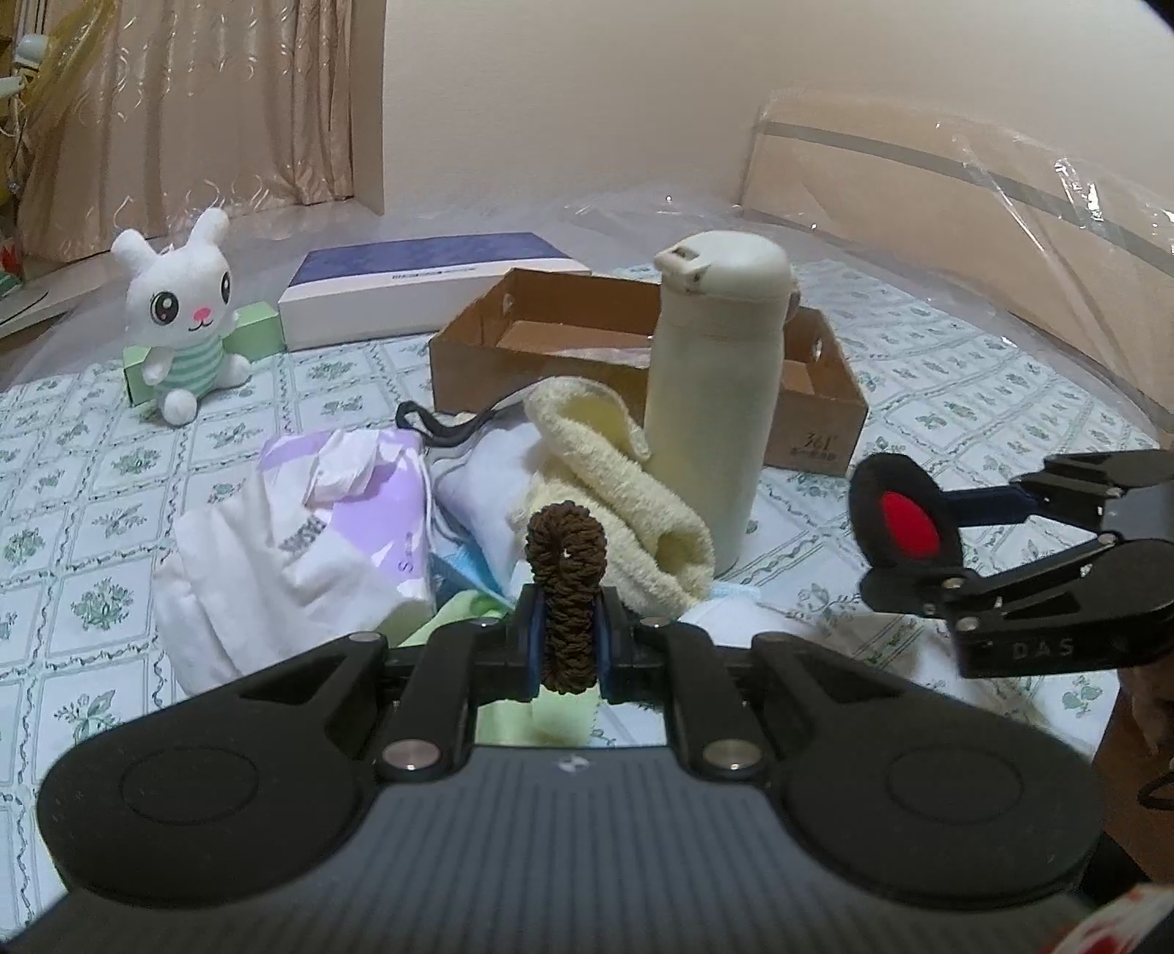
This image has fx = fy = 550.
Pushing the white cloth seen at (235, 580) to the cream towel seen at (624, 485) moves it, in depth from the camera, farther
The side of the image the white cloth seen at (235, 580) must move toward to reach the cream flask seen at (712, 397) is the right.
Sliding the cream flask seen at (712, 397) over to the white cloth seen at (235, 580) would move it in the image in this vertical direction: down.
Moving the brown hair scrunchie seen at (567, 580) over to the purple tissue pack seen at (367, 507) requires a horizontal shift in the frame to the left.
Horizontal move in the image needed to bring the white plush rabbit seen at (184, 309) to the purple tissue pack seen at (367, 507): right.
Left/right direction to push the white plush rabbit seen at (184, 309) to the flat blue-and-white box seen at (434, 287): right.
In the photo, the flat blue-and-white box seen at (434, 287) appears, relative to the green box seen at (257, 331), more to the right.
